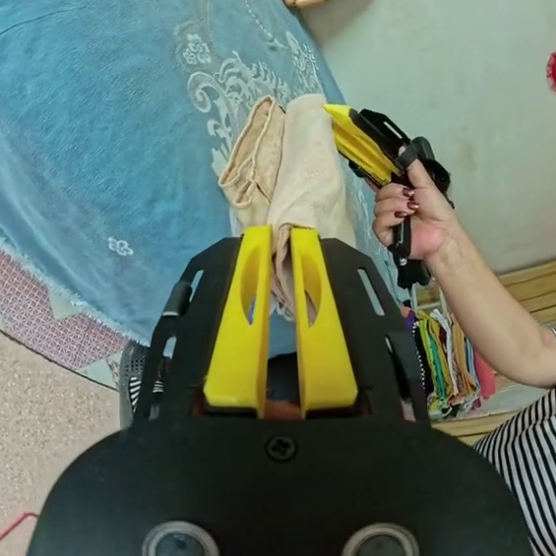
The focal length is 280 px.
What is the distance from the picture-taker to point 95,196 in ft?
0.716

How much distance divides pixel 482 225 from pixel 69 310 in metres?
2.516

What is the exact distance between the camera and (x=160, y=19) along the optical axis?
239mm

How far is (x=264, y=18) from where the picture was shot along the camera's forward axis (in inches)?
21.65

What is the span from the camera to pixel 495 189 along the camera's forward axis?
1.466 meters

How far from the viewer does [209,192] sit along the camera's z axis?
306 millimetres

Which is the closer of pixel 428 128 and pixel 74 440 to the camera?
pixel 74 440

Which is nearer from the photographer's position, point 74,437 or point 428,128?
point 74,437

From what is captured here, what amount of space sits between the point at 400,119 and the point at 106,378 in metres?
1.804

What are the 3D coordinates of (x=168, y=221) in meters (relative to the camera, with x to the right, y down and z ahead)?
(-0.115, -0.057, 0.273)

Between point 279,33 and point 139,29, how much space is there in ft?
2.095

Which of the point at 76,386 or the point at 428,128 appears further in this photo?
the point at 428,128

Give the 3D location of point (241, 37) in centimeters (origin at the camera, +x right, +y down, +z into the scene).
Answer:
(-7.8, -48.8, 42.7)

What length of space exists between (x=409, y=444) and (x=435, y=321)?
1.624 metres

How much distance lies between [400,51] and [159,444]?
1.551 meters

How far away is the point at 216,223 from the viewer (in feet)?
1.029

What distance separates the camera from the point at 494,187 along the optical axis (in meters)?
1.456

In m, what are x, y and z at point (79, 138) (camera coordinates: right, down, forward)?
(-0.176, -0.116, 0.184)

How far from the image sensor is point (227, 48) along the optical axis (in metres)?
0.379

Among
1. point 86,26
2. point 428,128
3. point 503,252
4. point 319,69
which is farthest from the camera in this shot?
point 503,252

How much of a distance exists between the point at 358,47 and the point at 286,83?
78.4 centimetres

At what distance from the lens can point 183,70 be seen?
278 millimetres

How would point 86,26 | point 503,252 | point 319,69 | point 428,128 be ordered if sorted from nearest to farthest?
point 86,26, point 319,69, point 428,128, point 503,252
